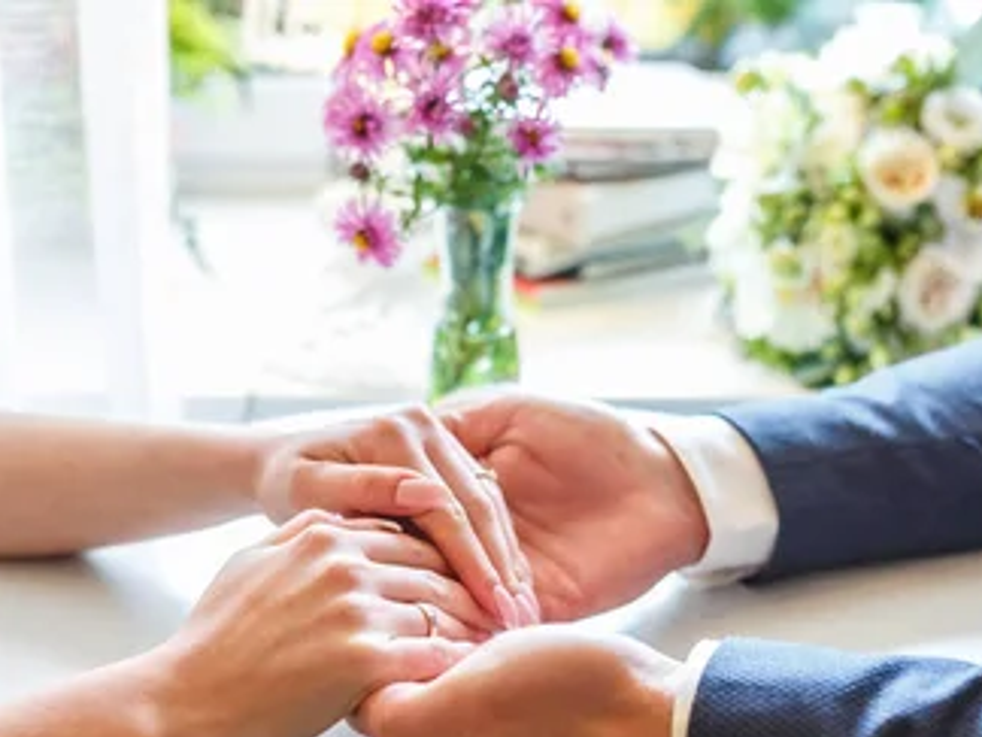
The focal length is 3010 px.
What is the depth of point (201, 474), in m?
1.689
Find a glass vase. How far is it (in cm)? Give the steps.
Pixel: (477, 298)
Edges: (471, 386), (483, 207)
Size in the image = √((483 - 471)² + (386 - 207)²) = 179 px
Real size ≈ 11.2 cm
Distance = focal length × real size / size in the image = 3010 × 11.2 / 179 = 188.3 cm
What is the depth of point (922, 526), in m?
1.690
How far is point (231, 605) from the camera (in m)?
1.486
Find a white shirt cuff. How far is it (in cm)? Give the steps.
Pixel: (722, 492)
Edges: (692, 417), (753, 571)
Size in the image = √((753 - 692)² + (571 - 417)²) = 166 px
Real size ≈ 9.2 cm
Distance = focal length × real size / size in the image = 3010 × 9.2 / 166 = 166.8 cm
